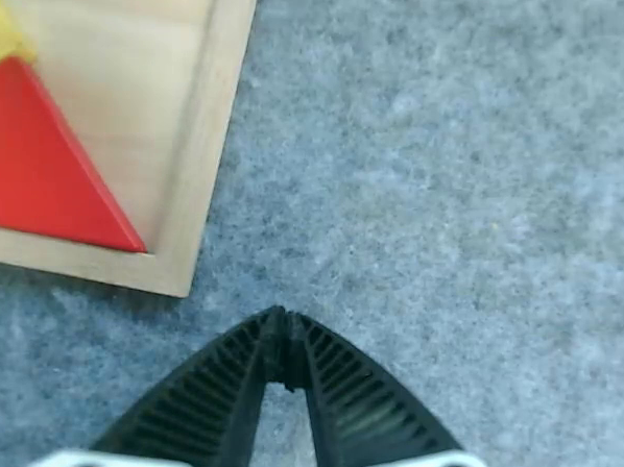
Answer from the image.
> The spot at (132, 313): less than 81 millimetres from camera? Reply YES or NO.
NO
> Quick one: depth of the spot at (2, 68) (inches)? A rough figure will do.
5 inches
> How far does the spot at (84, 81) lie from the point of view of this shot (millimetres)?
143 millimetres
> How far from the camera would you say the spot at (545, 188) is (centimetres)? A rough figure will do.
14 centimetres
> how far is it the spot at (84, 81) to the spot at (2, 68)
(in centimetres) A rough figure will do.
2 centimetres
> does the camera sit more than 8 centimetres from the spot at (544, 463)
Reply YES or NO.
YES
